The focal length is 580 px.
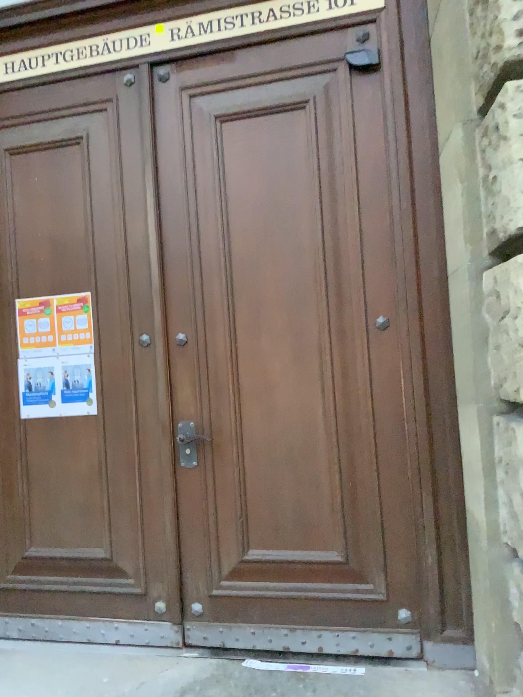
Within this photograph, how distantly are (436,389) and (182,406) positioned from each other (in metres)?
1.16

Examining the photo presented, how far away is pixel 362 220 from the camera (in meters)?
2.57

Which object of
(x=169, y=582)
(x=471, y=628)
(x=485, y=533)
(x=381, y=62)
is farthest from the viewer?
(x=169, y=582)

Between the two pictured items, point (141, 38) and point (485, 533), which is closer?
point (485, 533)

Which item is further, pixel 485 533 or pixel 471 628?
pixel 471 628

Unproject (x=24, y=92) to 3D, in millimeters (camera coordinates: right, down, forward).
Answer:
(-1211, -1275, 2971)

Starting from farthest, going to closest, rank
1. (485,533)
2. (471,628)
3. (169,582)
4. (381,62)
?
(169,582) → (381,62) → (471,628) → (485,533)

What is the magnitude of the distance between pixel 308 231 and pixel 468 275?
80 centimetres

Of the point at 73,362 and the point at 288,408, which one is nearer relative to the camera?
the point at 288,408

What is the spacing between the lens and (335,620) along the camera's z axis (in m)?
2.56

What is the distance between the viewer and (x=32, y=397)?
9.59ft

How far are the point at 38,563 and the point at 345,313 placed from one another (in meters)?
1.97

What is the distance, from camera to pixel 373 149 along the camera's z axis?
101 inches

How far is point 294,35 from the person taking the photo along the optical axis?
264cm

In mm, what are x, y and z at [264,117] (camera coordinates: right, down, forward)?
(18, -1039, 2684)

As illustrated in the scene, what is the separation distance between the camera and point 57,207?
115 inches

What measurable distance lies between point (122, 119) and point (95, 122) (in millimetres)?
150

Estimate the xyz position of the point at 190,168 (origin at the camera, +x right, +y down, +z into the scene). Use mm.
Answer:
(-333, -823, 2766)

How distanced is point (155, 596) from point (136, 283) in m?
1.51

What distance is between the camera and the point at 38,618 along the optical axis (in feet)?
9.47

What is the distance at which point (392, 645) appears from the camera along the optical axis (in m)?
2.48

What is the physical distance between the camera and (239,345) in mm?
2688

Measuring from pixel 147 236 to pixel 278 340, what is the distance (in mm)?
811
